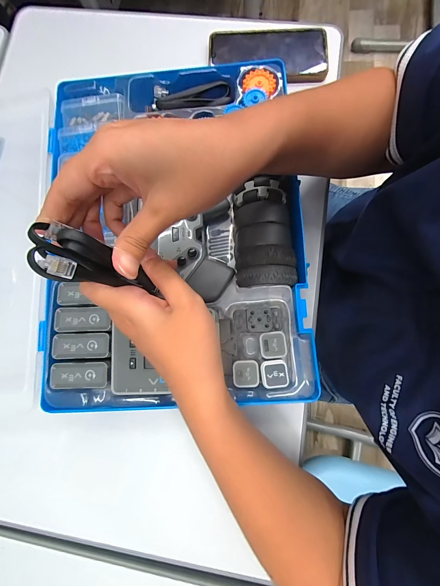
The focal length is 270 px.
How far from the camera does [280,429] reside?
292mm

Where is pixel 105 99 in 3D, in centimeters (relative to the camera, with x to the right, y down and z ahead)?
(-12.8, -21.7, 29.9)

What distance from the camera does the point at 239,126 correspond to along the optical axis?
15.4 cm

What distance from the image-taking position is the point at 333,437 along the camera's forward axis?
2.816ft

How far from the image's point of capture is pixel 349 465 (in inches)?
20.98

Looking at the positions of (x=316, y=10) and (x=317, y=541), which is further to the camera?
(x=316, y=10)

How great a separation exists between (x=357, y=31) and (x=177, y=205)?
142.4 cm

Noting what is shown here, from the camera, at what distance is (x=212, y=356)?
0.189 meters

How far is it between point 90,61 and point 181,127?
456mm

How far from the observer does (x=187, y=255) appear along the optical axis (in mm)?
283

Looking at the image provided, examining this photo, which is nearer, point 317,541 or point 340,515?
point 317,541

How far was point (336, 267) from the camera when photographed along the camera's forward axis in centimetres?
31.3

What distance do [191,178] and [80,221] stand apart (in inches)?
3.57

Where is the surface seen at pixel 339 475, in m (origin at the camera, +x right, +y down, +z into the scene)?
(0.233, 0.357, 0.516)

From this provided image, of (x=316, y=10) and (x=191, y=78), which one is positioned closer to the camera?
(x=191, y=78)

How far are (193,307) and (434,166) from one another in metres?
0.188

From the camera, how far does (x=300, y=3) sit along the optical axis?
1.069 metres

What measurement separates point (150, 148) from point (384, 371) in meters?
0.239

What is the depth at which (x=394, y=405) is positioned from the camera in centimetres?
20.8

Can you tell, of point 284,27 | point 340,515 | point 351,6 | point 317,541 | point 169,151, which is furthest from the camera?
point 351,6

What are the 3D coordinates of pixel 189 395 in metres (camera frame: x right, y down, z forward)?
(-0.022, 0.074, 0.191)

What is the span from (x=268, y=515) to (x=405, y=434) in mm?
123

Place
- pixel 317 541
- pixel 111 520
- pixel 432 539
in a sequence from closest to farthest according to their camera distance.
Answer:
pixel 432 539 → pixel 317 541 → pixel 111 520
